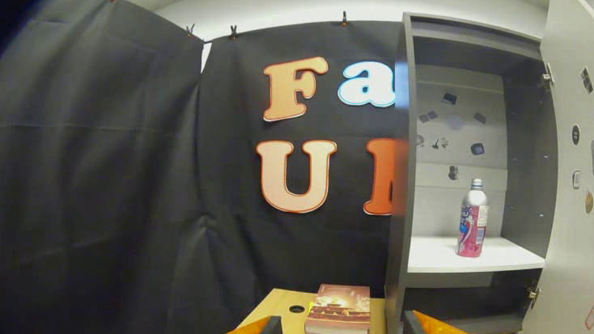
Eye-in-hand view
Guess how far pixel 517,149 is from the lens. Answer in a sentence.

It's roughly 57.3 centimetres from the lens.

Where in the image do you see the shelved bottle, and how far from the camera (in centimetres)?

472,218, 47.3 centimetres

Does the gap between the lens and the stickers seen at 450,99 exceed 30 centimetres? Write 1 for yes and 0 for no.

1

